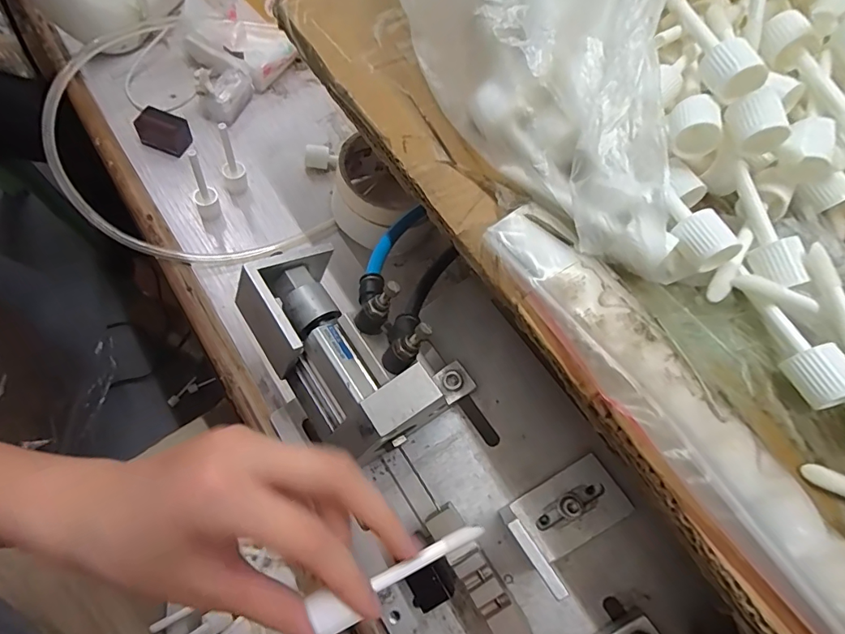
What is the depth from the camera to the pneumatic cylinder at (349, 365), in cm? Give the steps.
Edge pixels: (248, 263), (374, 457)
True span parallel to the image plane ≈ 12.7 cm
Span in the image = √((374 - 248)² + (457 - 263)²) = 231 px
Focal length ≈ 470 px
Depth = focal length × true span / span in the image = 470 × 12.7 / 231 = 25.8 cm
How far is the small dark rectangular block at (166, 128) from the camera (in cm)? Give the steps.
Edge pixels: (133, 120), (192, 143)
True span parallel to the image plane ≈ 5.5 cm
Span in the image = √((192 - 133)² + (143 - 120)²) = 63 px
Depth = focal length × true span / span in the image = 470 × 5.5 / 63 = 41.0 cm
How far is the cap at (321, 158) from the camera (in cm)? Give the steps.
Edge pixels: (304, 158), (338, 158)
True span parallel to the image plane ≈ 2.9 cm
Span in the image = 338 - 304 = 34 px
Depth = focal length × true span / span in the image = 470 × 2.9 / 34 = 40.1 cm
